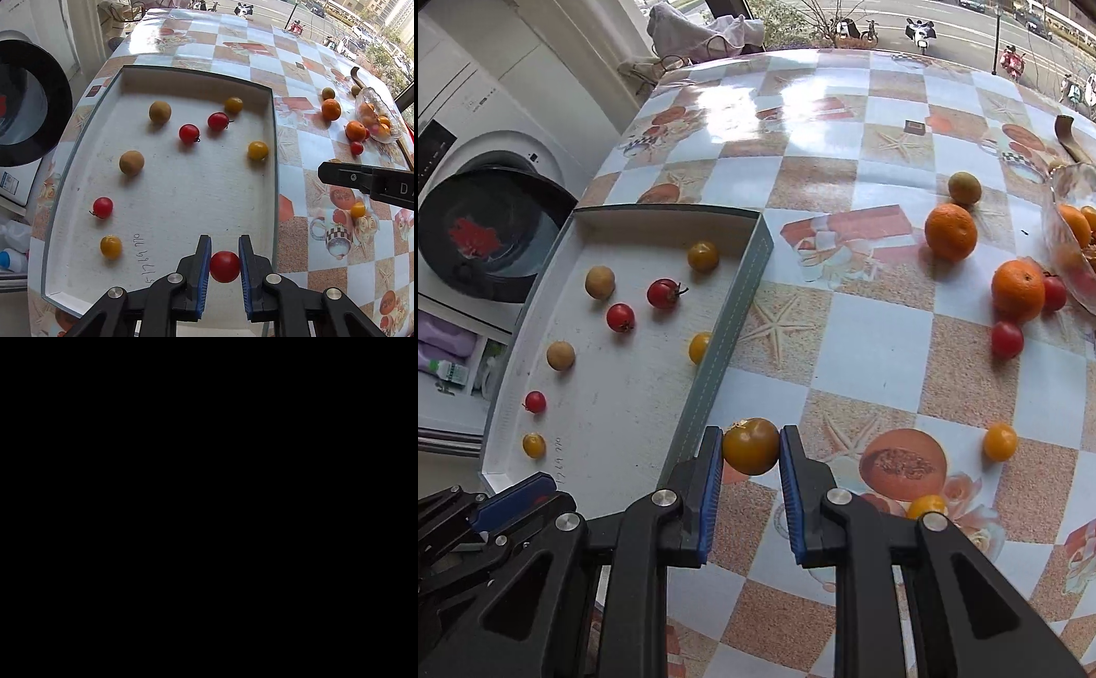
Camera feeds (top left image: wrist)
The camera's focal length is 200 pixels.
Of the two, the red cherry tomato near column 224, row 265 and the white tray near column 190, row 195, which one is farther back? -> the white tray
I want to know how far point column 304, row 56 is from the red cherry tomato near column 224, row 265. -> 18.8 in
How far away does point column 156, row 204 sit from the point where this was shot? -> 7.3 in
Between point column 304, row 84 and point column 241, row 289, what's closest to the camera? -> point column 241, row 289
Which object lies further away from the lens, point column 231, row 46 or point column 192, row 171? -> point column 231, row 46
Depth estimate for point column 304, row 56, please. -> 14.7 in
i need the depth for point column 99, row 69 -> 36.4 in
